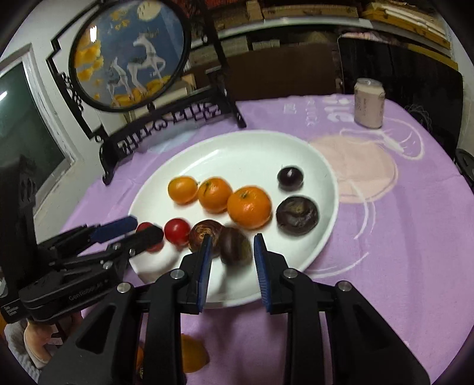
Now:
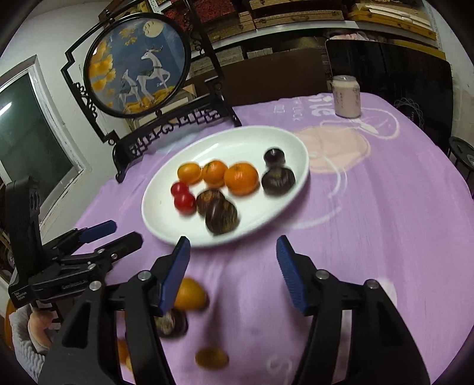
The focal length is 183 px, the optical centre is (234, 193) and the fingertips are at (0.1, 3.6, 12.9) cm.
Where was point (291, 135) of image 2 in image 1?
[311, 148]
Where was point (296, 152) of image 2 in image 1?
[319, 174]
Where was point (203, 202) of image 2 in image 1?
[200, 239]
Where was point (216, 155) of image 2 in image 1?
[217, 166]
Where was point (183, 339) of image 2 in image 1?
out of view
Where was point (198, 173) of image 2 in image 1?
[193, 190]
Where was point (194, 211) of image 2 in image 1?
[186, 247]
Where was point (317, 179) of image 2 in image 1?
[343, 211]
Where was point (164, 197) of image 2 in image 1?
[154, 215]
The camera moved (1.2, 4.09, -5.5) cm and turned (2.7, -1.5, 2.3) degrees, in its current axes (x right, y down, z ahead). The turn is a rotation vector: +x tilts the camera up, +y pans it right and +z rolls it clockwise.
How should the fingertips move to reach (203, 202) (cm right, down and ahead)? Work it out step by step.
Same point in image 1: (200, 239)
Lens distortion: small
With the camera's turn undone = (200, 239) rotated by (-2.7, 1.5, -2.3) degrees = (207, 249)
Shift in y = 249 - 202 = 47 px
Pixels from centre = 249 - 193 = 56 px
Depth = (focal length * move down - pixels from centre * move ahead) / shift = (183 * 4.09 - 56 * (-5.5)) / 47 = (748.47 - (-308)) / 47 = 1056.47 / 47 = 22.5 cm
Right of the camera = (x - centre x) * depth / focal length = (203 - 234) * 22.5 / 183 = -3.8 cm
Down from the camera = (y - centre y) * depth / focal length = (202 - 193) * 22.5 / 183 = 1.1 cm
From the fingertips = (right, down, depth) - fingertips = (-3.8, 1.1, 22.5) - (0.1, 3.6, 12.9) = (-3.9, -2.5, 9.6) cm
Between the fingers? no
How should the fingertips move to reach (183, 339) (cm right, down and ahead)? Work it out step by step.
Same point in image 1: out of view, so can't triangulate
Depth ≈ 12.9 cm
Right of the camera ≈ -4.9 cm
Down from the camera ≈ 14.1 cm
From the fingertips = (right, down, depth) - fingertips = (-4.9, 14.1, 12.9) - (0.1, 3.6, 12.9) = (-5.0, 10.5, 0.0) cm
Between the fingers? no
